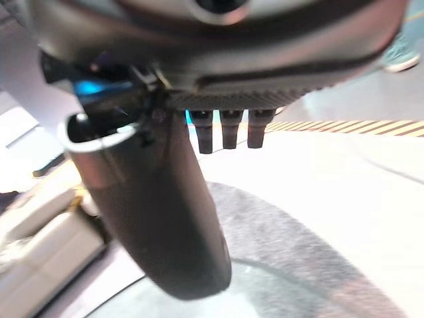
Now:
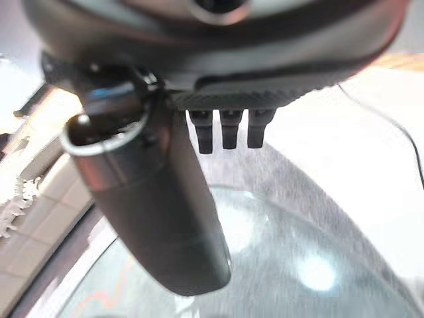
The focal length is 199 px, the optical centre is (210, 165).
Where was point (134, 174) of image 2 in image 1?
on the gripper
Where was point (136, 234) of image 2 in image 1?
on the gripper
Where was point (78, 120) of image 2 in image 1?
on the gripper
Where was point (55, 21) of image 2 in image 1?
on the gripper
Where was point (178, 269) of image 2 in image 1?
on the gripper
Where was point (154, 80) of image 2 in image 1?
on the gripper
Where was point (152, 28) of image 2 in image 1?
on the gripper
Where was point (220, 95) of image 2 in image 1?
on the gripper
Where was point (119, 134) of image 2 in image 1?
moved
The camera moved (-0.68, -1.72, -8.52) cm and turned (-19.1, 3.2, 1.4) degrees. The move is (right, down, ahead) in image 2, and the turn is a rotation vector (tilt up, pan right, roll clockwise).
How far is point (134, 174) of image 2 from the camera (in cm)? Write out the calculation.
Same point in image 1: it moves with the camera, so can't triangulate
Depth ≈ 5.3 cm
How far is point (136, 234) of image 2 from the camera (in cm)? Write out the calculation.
Same point in image 1: it moves with the camera, so can't triangulate
Depth ≈ 6.0 cm
